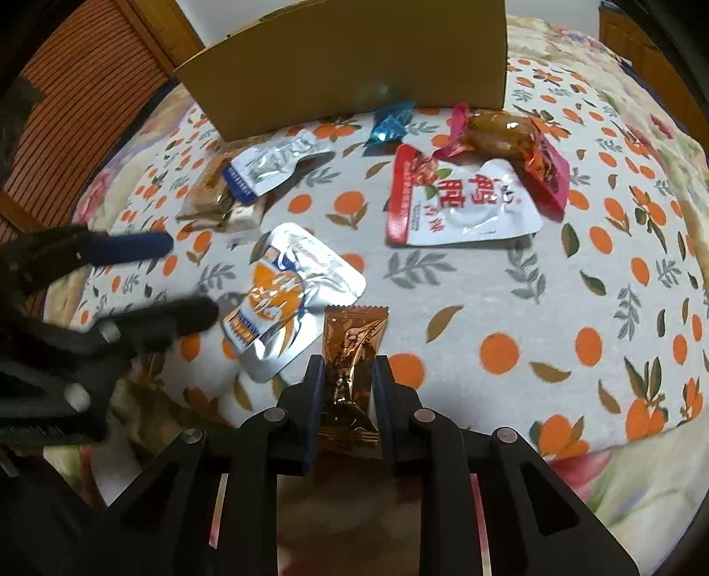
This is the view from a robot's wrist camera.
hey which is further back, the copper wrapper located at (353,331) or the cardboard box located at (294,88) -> The cardboard box.
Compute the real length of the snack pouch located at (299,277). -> 80 mm.
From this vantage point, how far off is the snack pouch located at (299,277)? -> 151 mm.
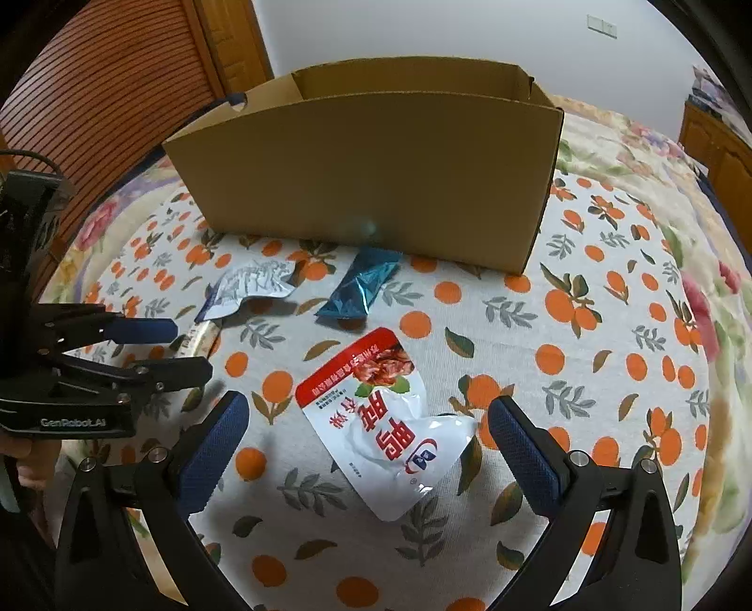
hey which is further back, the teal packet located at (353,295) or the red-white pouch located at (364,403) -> The teal packet.
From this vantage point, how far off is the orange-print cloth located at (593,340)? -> 151 mm.
